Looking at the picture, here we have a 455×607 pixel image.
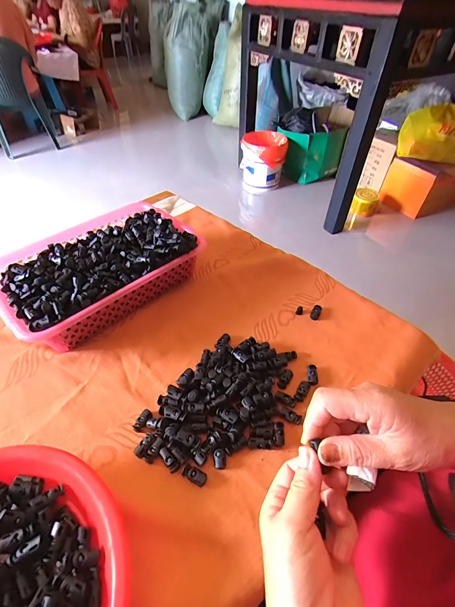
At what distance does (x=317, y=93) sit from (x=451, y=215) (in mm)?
1100

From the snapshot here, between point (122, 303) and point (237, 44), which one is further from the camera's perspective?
point (237, 44)

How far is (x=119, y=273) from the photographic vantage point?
437 mm

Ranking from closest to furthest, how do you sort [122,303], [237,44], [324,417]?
[324,417], [122,303], [237,44]

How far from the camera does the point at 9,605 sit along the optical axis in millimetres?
229

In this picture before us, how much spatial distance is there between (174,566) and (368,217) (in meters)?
1.80

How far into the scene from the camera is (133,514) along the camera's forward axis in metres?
0.29

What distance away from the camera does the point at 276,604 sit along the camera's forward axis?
19.4cm

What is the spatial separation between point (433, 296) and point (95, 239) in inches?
78.47

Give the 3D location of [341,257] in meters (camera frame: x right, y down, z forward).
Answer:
(0.729, -0.294, 1.885)

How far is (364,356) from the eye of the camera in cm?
43.5

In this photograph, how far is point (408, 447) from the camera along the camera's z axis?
0.23 meters

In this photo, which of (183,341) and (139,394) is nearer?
(139,394)

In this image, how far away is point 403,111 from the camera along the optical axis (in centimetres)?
175.9

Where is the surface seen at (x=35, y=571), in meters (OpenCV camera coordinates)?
(-0.162, 0.227, 0.250)

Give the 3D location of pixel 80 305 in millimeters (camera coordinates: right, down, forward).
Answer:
(-197, 3, 394)

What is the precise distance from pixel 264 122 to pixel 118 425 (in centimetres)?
215.4

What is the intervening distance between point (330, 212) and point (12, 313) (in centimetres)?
143.4

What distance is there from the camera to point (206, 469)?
0.33 m

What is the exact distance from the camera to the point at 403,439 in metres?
0.23

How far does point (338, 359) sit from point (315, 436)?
0.642 feet

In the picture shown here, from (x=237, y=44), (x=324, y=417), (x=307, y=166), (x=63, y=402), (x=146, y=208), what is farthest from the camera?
(x=237, y=44)
